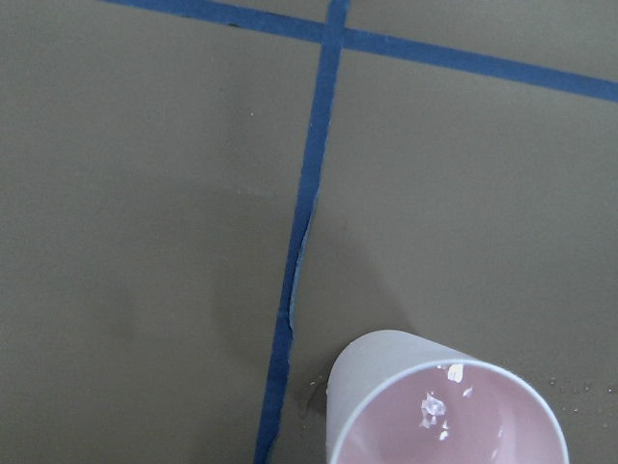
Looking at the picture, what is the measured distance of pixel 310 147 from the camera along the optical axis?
0.217 m

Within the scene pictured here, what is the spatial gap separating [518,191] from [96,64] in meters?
0.212

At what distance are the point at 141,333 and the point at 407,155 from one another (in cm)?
15.4

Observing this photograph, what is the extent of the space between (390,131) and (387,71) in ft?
0.097

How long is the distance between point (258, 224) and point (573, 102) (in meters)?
0.170

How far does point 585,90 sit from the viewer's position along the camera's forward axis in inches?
8.93

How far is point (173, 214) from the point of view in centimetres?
21.2

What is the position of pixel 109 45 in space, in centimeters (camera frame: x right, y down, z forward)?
(-9.3, -8.8, 20.8)

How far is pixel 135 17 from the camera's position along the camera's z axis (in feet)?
0.686

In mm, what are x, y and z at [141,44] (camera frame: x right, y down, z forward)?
(-78, -89, 209)

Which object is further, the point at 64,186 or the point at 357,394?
the point at 64,186

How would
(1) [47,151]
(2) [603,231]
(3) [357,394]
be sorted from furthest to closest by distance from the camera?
1. (2) [603,231]
2. (1) [47,151]
3. (3) [357,394]

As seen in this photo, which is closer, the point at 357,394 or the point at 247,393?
the point at 357,394

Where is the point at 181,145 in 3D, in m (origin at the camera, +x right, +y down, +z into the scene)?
(-0.061, -0.042, 0.212)

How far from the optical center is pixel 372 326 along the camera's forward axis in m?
0.221

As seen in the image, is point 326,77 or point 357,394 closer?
point 357,394

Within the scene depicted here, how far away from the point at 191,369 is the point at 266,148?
0.366 feet

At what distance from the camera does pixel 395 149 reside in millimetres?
220

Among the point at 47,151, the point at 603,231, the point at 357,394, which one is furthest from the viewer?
the point at 603,231

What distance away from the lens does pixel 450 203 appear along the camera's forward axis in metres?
0.222

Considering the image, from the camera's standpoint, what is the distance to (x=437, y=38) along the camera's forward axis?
0.220 m

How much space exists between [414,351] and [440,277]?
0.059 metres

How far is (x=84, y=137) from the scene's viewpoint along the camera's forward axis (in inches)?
8.21
